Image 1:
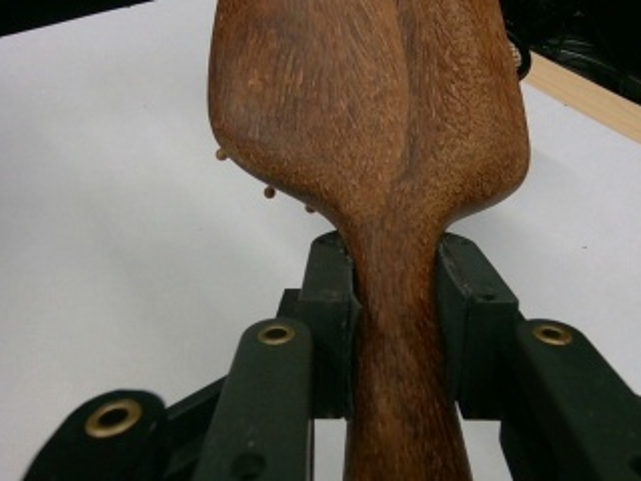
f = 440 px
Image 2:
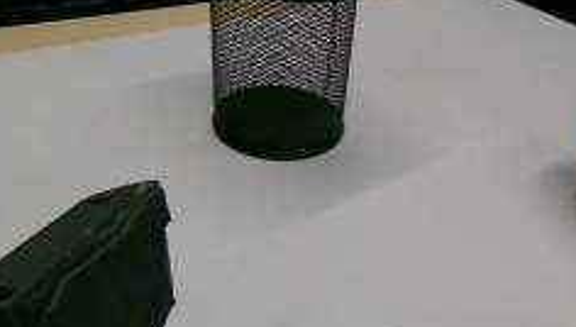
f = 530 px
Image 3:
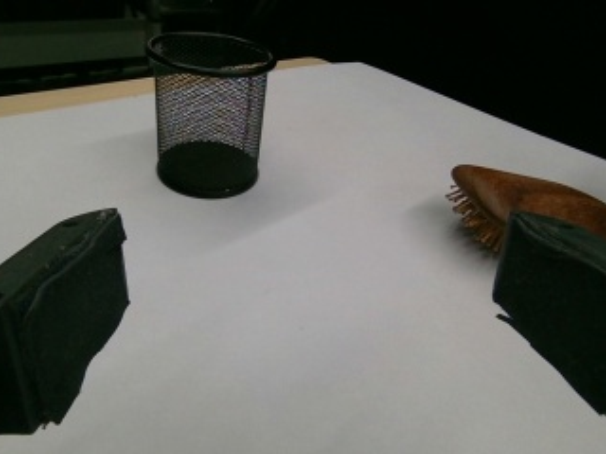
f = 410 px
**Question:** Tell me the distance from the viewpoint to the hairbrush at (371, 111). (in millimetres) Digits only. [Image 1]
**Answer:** 98

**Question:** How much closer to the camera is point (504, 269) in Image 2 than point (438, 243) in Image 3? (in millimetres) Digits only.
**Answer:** 66

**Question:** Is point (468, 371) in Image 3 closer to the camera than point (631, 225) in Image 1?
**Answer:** yes

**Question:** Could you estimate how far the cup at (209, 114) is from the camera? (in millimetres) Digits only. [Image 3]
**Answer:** 270

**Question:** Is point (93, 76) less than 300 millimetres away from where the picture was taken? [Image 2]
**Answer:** no

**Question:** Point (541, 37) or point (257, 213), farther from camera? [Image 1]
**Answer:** point (541, 37)

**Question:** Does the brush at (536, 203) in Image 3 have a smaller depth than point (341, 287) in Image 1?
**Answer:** no

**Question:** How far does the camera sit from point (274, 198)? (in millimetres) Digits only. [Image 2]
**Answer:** 288

